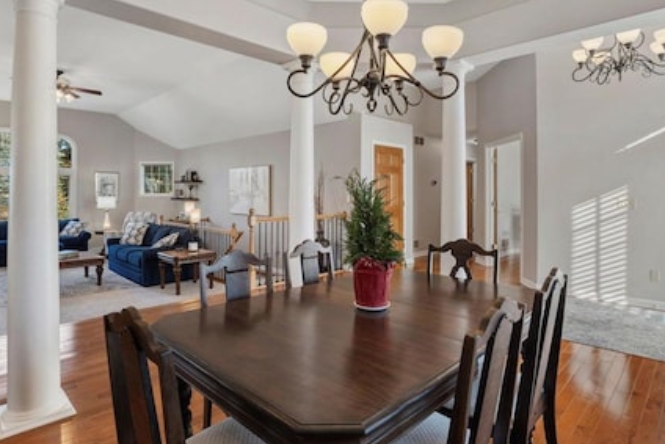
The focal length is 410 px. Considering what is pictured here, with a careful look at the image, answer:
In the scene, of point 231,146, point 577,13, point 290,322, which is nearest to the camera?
point 290,322

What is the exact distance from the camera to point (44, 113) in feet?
7.37

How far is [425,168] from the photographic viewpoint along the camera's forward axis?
7.79m

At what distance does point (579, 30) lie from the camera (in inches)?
109

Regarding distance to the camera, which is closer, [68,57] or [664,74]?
[664,74]

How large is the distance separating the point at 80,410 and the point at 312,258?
1619mm

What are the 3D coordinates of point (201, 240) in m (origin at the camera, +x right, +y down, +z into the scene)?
(-2.28, 0.29, 7.22)

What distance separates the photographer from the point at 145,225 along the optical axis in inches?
300

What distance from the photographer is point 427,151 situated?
25.4 ft

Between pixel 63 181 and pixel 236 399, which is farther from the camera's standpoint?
pixel 63 181

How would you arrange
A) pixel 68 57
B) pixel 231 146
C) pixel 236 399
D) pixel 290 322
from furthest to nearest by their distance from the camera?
1. pixel 231 146
2. pixel 68 57
3. pixel 290 322
4. pixel 236 399

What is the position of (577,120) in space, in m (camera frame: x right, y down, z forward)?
(2.92, -1.23, 4.78)

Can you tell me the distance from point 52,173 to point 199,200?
24.8 ft

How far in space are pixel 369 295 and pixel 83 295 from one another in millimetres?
5329

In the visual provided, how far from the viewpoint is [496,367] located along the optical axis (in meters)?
1.19

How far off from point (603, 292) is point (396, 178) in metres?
3.36

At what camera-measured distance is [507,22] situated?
3079 mm

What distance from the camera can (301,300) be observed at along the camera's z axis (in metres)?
2.12

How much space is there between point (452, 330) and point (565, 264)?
4.15 m

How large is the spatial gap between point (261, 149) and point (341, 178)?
2.21 m

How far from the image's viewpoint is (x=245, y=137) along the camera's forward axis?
324 inches

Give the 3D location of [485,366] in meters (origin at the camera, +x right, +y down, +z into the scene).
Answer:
(0.42, 0.39, 1.16)

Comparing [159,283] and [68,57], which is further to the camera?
[159,283]
